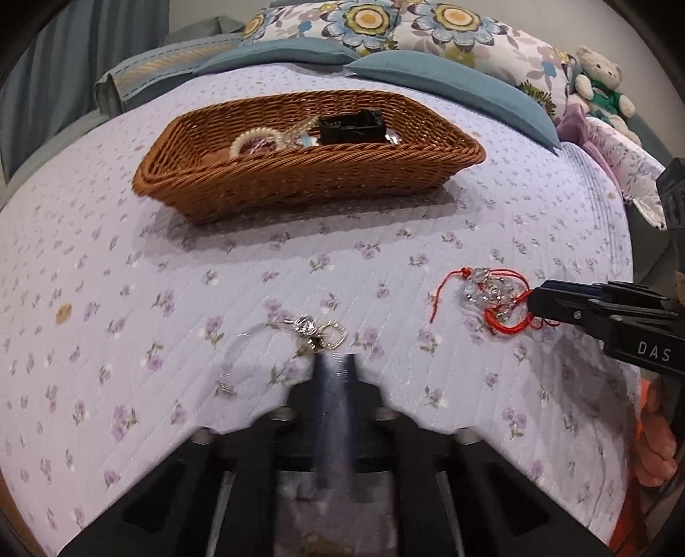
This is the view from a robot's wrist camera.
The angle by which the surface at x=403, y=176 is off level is 64 degrees.
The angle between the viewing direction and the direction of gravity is 41 degrees.
